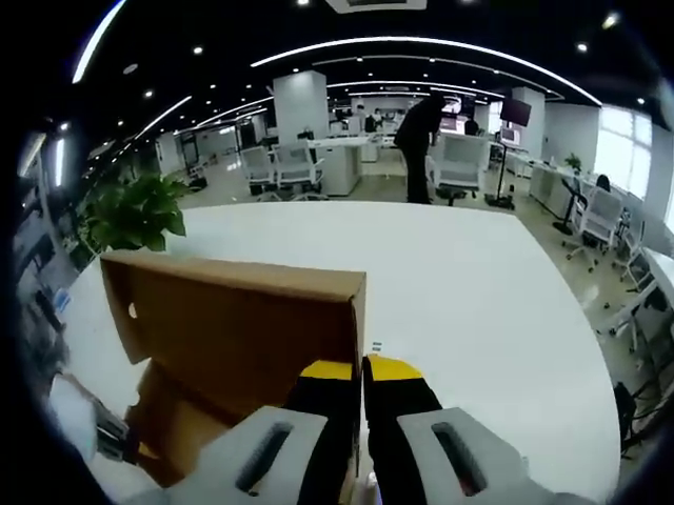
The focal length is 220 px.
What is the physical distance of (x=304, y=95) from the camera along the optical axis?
4.035 metres

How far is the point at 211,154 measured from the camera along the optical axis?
4852 mm

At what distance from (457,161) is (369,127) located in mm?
3805

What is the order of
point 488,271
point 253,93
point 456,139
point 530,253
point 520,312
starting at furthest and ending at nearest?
point 253,93 > point 456,139 > point 530,253 > point 488,271 > point 520,312

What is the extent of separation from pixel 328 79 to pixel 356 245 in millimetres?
6067

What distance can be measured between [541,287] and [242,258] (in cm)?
76.7

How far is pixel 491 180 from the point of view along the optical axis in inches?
132.03

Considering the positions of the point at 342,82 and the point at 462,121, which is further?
the point at 342,82

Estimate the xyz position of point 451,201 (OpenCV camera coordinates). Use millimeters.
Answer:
(1102, -624, 2295)

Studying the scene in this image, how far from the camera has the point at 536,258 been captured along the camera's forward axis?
473 millimetres

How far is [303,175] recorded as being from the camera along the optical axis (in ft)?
8.341

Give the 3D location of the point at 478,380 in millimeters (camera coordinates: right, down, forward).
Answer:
(183, 182, 252)

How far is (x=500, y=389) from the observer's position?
0.229m

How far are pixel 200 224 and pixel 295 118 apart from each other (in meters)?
4.769

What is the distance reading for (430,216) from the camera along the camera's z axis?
69.1 centimetres

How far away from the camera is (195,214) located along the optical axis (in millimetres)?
925

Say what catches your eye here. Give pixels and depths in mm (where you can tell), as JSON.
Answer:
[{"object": "person", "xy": [421, 126], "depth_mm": 2071}, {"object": "box", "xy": [233, 327]}, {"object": "potted plant", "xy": [132, 210]}, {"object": "white table", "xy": [463, 284], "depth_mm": 423}]

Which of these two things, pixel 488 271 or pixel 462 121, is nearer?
pixel 488 271
